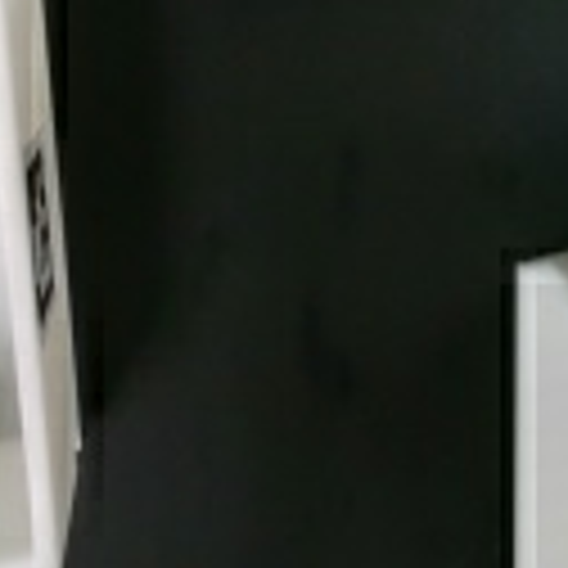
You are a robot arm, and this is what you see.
<question>Which one is more in the foreground, pixel (24, 362) or pixel (142, 430)?</question>
<answer>Pixel (24, 362)</answer>
<question>Which one is more in the foreground, pixel (178, 547) or pixel (51, 385)?</question>
<answer>Pixel (51, 385)</answer>
<question>Can you estimate how far pixel (24, 362) is from pixel (205, 362), in m?</question>
<answer>0.057 m</answer>
<question>How far into the scene is pixel (205, 362), counting from the camera, in m?</question>
<answer>0.199 m</answer>
